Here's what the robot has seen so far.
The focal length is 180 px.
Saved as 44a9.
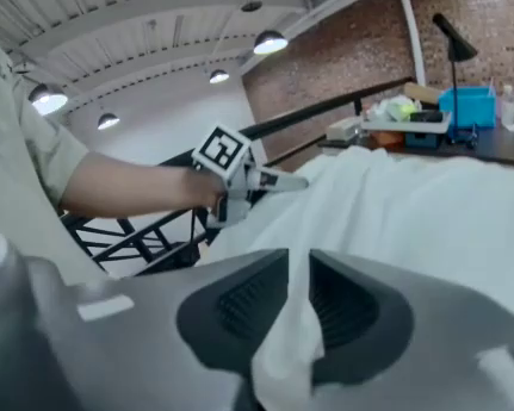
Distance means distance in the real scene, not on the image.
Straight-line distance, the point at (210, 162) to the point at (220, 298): 0.21 m.
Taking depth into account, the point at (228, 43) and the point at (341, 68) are 3.02 m apart.
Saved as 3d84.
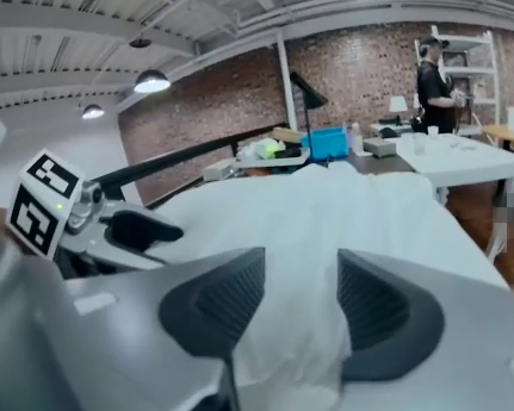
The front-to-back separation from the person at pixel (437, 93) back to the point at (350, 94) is 1.33 m.
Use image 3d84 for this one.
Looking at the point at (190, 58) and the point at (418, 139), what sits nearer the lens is the point at (418, 139).
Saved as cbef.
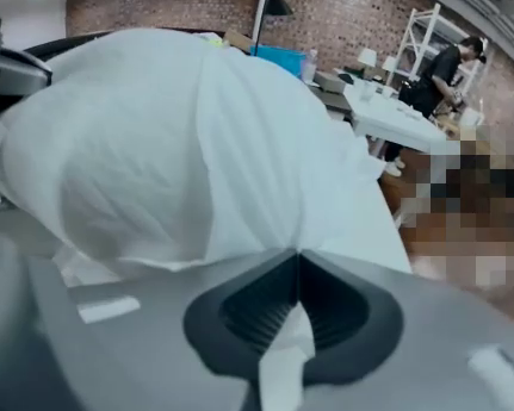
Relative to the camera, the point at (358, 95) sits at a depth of 0.72 m.
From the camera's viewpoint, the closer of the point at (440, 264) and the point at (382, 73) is the point at (440, 264).
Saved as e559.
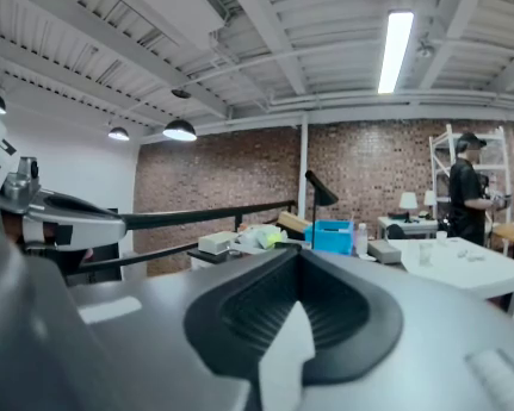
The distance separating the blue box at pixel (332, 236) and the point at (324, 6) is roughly 2.15 m.
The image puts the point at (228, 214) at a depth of 1.56 m.
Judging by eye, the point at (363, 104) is 2.32 m from the camera.
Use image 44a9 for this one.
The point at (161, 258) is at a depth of 0.90 m.
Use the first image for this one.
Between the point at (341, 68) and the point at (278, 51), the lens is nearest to the point at (341, 68).
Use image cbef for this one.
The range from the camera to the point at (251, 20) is 1.77 m.
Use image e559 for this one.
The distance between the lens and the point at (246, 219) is 3.56 m.
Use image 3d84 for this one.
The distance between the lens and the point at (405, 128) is 1.43 m.
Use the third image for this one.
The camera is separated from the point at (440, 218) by 1.15 m.
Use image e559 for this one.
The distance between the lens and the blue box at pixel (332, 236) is 1.02 m.
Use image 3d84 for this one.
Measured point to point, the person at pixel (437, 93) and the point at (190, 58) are 4.26 m apart.
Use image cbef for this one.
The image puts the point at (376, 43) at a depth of 1.47 m.
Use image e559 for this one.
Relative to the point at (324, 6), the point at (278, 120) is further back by 2.12 m.
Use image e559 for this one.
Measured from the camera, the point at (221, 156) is 3.85 m away.
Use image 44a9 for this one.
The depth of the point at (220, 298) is 0.08 m.
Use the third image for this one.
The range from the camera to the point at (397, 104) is 0.83 m.
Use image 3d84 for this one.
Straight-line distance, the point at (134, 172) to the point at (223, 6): 2.77 m.
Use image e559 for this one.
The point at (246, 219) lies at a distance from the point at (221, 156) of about 1.47 m.
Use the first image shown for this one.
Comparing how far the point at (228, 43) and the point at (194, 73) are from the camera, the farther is the point at (194, 73).
